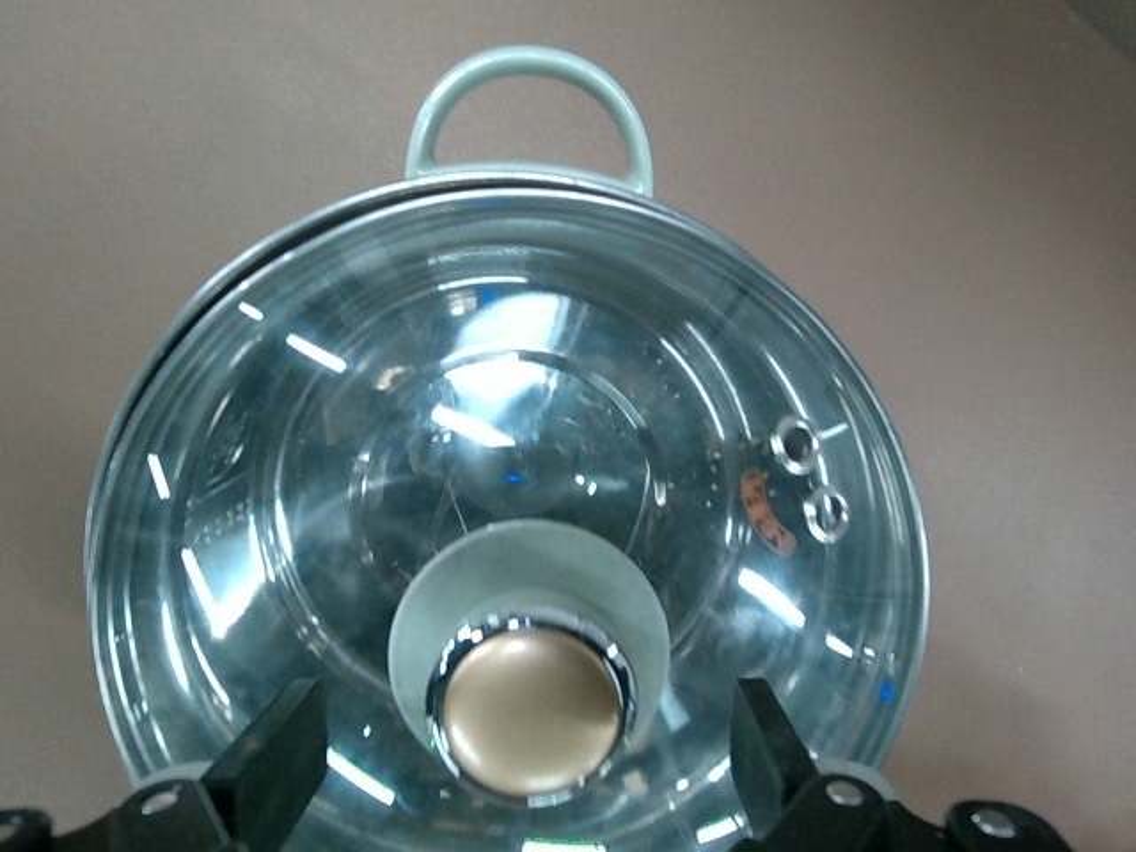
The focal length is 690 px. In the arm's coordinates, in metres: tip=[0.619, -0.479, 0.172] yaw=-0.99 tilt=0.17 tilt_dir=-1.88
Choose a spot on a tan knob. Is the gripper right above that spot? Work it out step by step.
Tan knob: pixel (533, 712)
Where the gripper would land: (530, 693)
Error right in the image: about 0.000 m
Error up in the image: about 0.011 m (measured parallel to the ground, though from here the point appears below the landing spot)
Image right, in the arm's axes = (cos(yaw), sin(yaw)) = (cos(-0.99), sin(-0.99)) = (0.549, -0.836)
Image up, in the arm's axes = (-sin(yaw), cos(yaw)) = (0.836, 0.549)
Move = error right * image right + error up * image up = 0.000 * (0.549, -0.836) + 0.011 * (0.836, 0.549) = (0.009, 0.006) m
Target = tip + move = (0.619, -0.479) + (0.009, 0.006) = (0.628, -0.473) m
Distance to move = sqrt(0.009^2 + 0.006^2) = 0.011 m
Lined up (within 0.02 m)? 0.011 < 0.02, so yes
